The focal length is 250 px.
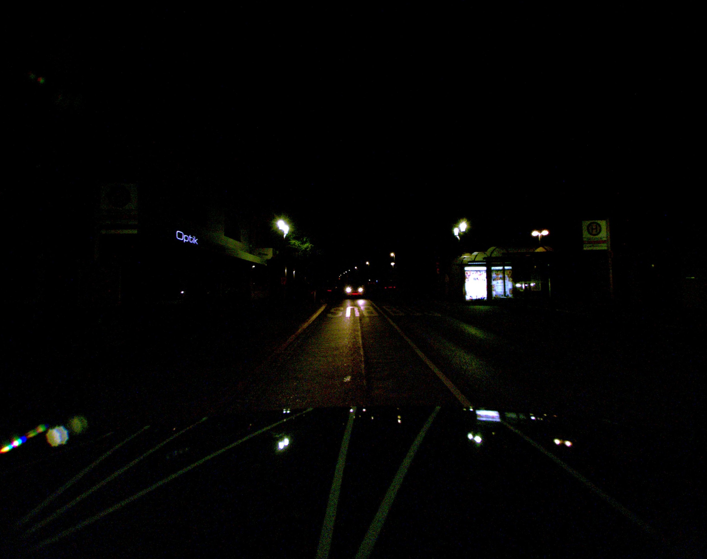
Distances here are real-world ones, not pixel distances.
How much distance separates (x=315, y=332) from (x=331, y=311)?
5.43m

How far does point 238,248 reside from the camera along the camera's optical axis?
54.7ft

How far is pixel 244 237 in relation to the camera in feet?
57.9

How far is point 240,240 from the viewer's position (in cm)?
1700

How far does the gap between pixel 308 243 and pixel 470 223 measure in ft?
117

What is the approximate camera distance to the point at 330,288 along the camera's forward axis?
3078 cm

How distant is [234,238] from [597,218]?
108ft

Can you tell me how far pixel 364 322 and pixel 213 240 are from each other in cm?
978

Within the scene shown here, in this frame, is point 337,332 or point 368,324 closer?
point 337,332

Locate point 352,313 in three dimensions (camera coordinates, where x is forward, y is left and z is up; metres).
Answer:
(12.27, 0.10, -1.55)

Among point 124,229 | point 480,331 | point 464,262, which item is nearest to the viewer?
point 124,229

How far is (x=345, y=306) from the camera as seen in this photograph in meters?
15.9

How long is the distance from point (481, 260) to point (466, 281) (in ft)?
5.61

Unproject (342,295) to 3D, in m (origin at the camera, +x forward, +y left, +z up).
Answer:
(26.21, 1.25, -1.42)

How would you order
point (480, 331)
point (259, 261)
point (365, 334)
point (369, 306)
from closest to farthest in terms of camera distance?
point (365, 334)
point (480, 331)
point (369, 306)
point (259, 261)

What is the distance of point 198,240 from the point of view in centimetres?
1048

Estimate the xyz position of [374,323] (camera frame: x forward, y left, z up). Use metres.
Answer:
(9.49, -0.74, -1.56)

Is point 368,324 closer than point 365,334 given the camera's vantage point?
No

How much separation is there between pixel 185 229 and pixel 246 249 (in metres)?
6.58

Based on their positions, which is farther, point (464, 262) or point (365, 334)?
point (464, 262)

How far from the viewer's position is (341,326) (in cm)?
901

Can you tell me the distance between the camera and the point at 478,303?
13.7m

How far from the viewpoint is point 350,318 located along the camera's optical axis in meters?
10.9
